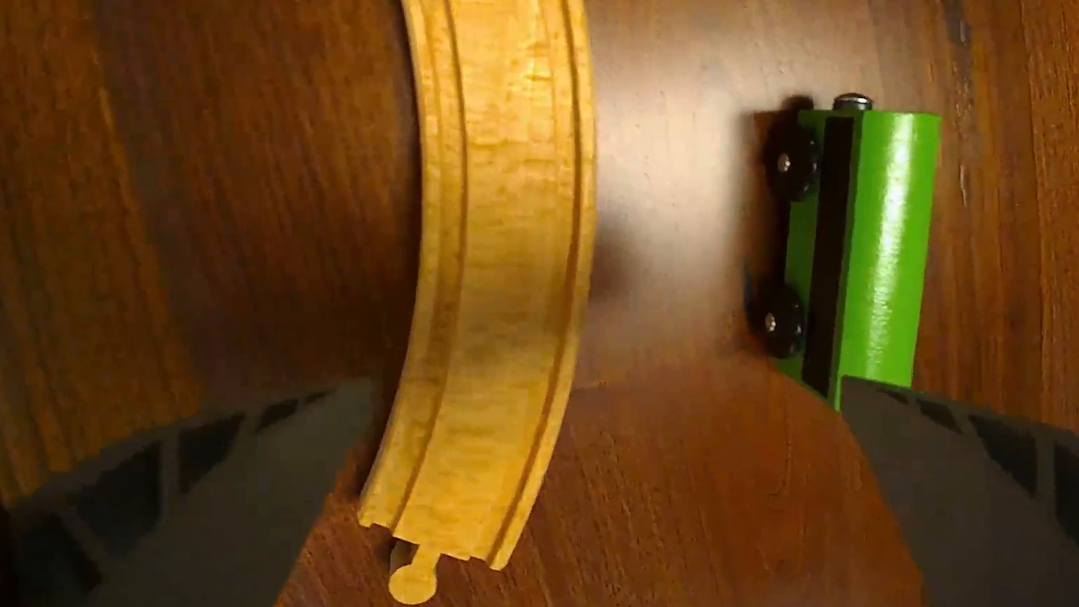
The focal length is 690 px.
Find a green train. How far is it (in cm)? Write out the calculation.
Position in the image: (853, 169)
Opposite edges: (786, 244), (925, 260)
Apparent size = √((925 - 786)² + (260 - 244)²) = 140 px
Real size ≈ 3.4 cm
Distance = focal length × real size / apparent size = 690 × 3.4 / 140 = 16.8 cm
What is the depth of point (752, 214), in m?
0.185
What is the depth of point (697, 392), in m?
0.188
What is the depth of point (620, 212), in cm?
17.6
